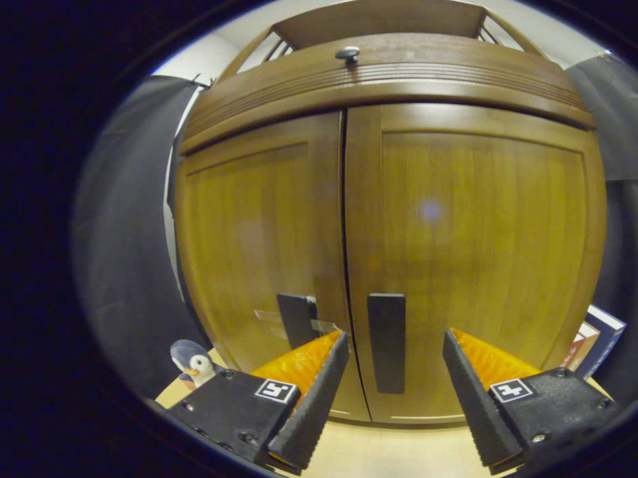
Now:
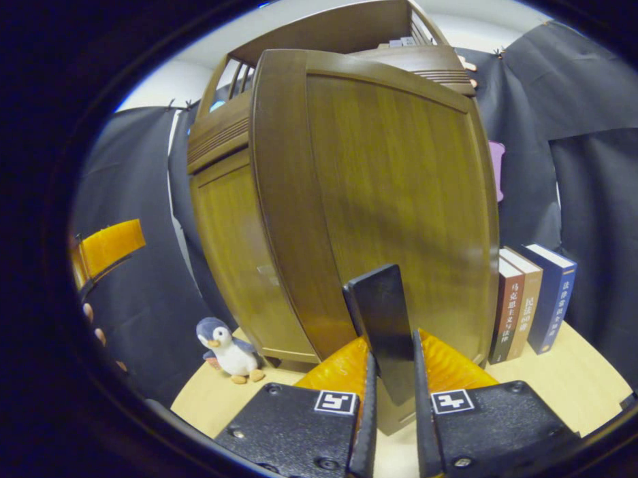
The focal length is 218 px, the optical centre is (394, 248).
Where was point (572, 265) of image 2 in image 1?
[623, 326]
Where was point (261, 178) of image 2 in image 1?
moved
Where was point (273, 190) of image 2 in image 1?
moved
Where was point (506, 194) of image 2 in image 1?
hidden
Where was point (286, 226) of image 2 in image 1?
moved
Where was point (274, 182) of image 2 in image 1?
moved
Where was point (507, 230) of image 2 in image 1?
hidden
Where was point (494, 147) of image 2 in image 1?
hidden
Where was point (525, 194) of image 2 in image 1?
hidden
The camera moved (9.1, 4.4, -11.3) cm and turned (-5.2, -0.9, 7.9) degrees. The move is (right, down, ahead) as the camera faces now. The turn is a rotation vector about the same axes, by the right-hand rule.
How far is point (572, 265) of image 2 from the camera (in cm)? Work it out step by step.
In image 1: (623, 326)
Lens distortion: too large to triangulate
Depth by eye ≈ 30.4 cm
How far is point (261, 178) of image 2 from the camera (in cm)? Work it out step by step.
In image 1: it moved, so can't triangulate
Depth by eye ≈ 9.2 cm
